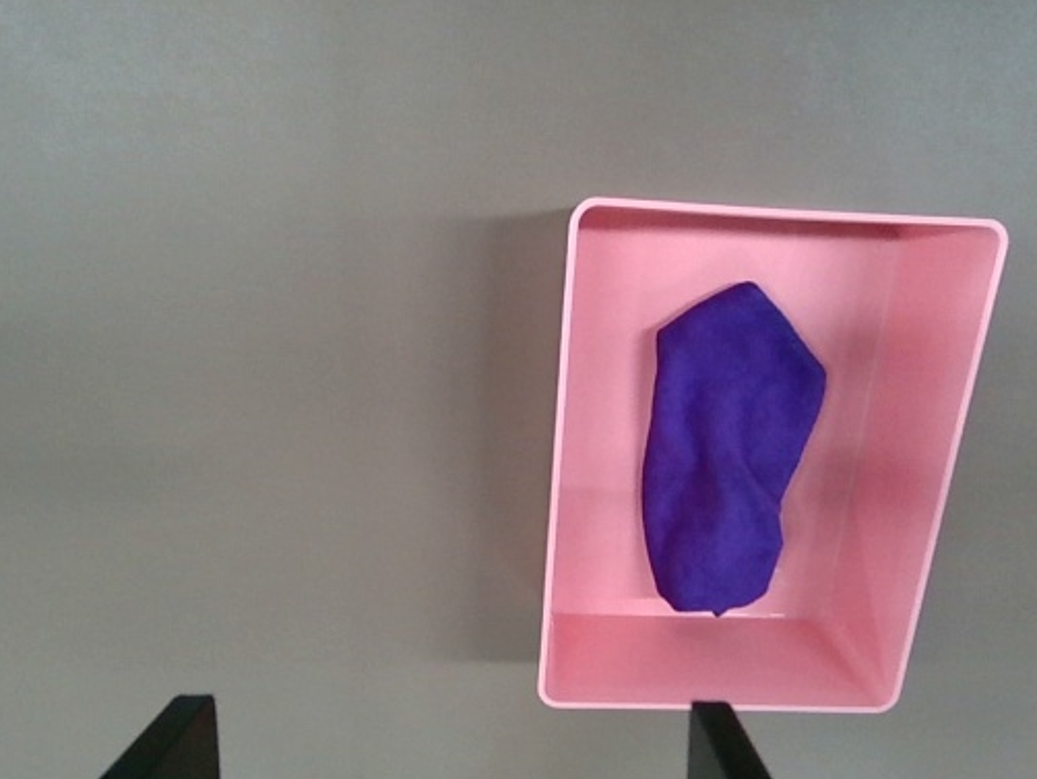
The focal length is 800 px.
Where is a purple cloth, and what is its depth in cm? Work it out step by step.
Position in the image: (738, 393)
Opposite edges: (713, 612), (749, 283)
Size in pixels = √((749 − 713)² + (612 − 283)²) = 331 px
Actual size ≈ 23.2 cm
Distance = focal length × actual size ÷ size in pixels = 800 × 23.2 ÷ 331 = 56.1 cm
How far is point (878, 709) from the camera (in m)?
0.527
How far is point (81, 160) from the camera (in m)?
0.497
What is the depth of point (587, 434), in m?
0.567
